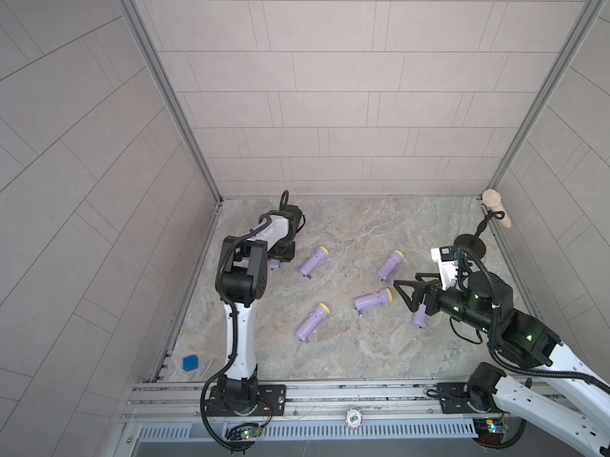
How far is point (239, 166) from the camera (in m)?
1.11
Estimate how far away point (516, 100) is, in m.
0.93
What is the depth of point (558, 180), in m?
0.86
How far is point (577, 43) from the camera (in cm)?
77.3
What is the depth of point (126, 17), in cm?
72.7
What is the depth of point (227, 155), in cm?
108.4
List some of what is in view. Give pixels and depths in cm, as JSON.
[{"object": "aluminium rail frame", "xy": [174, 401], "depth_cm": 73.6}, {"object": "purple flashlight", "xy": [361, 302], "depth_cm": 87.8}, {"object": "purple flashlight", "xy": [397, 257], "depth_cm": 98.4}, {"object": "purple flashlight", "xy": [321, 311], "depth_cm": 85.6}, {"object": "black round stand base", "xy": [471, 241], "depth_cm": 102.5}, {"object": "beige microphone on stand", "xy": [491, 198], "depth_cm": 82.3}]
